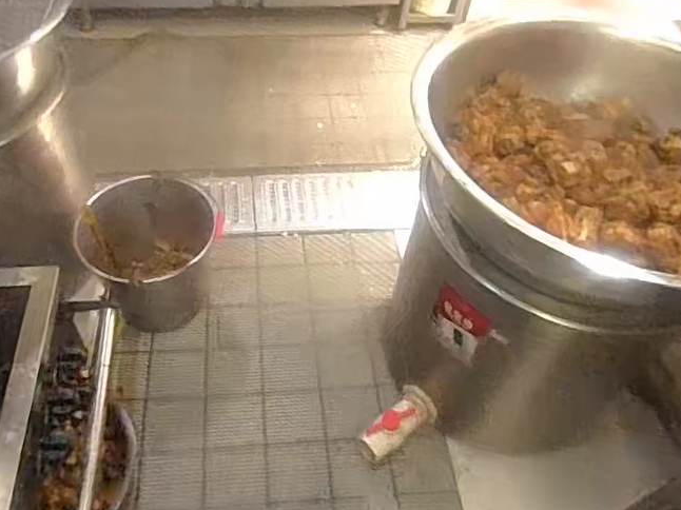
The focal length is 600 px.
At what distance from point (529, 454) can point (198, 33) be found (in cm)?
207.0

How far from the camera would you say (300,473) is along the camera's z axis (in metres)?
1.500

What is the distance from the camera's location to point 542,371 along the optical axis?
1.441 meters

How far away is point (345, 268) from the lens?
1.890 meters

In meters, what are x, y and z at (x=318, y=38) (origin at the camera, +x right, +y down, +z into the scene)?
(-0.102, -0.995, 2.683)

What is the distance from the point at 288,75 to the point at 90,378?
161.4cm

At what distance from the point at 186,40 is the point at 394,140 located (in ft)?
3.339

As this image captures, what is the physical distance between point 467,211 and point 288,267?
79.6cm

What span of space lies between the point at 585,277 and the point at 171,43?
6.752ft

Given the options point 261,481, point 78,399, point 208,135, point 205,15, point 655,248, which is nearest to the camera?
point 655,248

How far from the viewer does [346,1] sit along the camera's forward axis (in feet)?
8.770

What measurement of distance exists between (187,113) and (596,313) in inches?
67.96

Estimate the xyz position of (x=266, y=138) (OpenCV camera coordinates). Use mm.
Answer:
(-288, -451, 2262)

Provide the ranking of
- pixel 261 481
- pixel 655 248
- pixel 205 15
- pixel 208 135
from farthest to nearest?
pixel 205 15 > pixel 208 135 > pixel 261 481 > pixel 655 248

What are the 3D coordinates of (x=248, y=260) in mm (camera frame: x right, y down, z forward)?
(-290, 13, 1856)

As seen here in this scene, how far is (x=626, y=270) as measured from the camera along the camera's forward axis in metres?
0.926

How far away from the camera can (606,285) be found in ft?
3.742

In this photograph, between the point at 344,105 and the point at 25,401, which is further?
the point at 344,105

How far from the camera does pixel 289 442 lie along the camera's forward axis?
1.551 m

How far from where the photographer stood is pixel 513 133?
1.289 meters

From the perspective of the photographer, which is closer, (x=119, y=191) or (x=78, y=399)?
(x=78, y=399)

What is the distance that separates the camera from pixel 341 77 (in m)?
2.662

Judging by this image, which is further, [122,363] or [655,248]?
[122,363]
